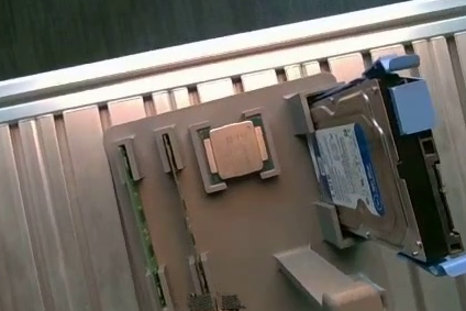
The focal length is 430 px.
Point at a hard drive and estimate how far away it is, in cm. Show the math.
Pixel: (369, 144)
Opposite edges: (360, 80), (397, 250)
Size in pixels = sqrt((397 - 360)**2 + (250 - 80)**2) = 174 px
True size ~ 10.3 cm
Depth = focal length * true size / size in pixels = 430 * 10.3 / 174 = 25.5 cm
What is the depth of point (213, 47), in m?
0.387
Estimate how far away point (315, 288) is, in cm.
27.9
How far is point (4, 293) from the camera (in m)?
0.372
